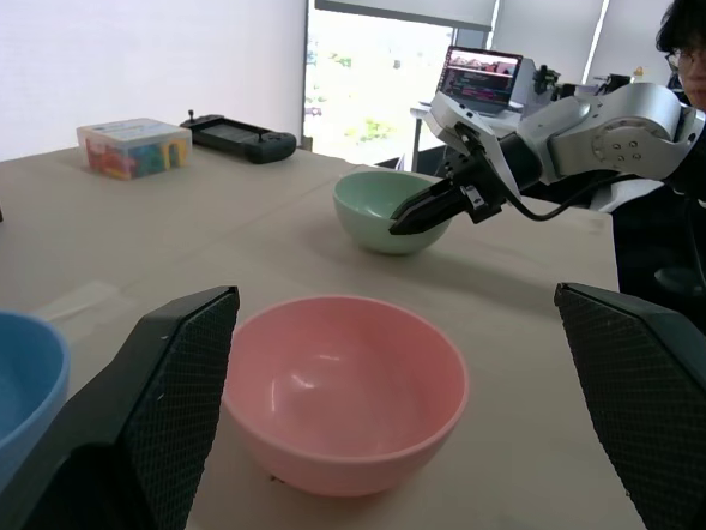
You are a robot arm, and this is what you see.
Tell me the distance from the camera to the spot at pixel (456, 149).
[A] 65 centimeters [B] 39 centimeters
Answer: B
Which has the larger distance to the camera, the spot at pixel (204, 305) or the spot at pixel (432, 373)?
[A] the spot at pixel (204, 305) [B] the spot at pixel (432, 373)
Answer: B
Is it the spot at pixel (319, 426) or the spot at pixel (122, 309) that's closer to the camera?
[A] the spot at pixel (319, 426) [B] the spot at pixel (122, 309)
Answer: A
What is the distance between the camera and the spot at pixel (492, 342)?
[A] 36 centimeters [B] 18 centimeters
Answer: A
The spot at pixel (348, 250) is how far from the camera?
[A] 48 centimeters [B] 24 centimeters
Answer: A
